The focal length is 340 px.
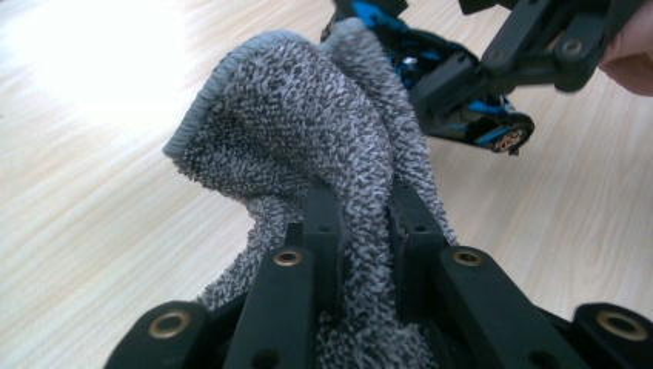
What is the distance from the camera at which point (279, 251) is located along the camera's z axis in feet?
0.241

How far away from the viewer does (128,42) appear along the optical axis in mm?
296

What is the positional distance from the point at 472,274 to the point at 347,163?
0.135 feet

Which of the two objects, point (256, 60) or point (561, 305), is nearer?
point (256, 60)

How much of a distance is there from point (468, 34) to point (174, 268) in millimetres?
379

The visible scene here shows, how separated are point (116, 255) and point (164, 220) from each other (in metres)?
0.033

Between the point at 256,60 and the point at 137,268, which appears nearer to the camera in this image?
the point at 256,60

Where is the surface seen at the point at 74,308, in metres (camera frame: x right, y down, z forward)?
(-0.140, 0.069, 0.184)

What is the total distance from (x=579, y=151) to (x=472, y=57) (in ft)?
0.821

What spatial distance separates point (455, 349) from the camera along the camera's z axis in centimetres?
6.4

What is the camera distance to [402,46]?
0.159m

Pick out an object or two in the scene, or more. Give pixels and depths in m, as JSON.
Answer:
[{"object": "towel", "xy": [308, 145], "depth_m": 0.094}, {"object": "car", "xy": [490, 128], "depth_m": 0.180}]

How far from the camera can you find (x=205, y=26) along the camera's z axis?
0.321 metres

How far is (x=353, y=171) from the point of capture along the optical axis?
8.9 centimetres

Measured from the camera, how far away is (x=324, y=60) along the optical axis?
3.68 inches

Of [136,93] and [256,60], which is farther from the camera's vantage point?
[136,93]

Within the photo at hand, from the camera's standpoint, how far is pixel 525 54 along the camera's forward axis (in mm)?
121

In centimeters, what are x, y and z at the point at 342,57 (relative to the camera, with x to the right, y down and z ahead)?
(0.5, -3.7, 9.8)
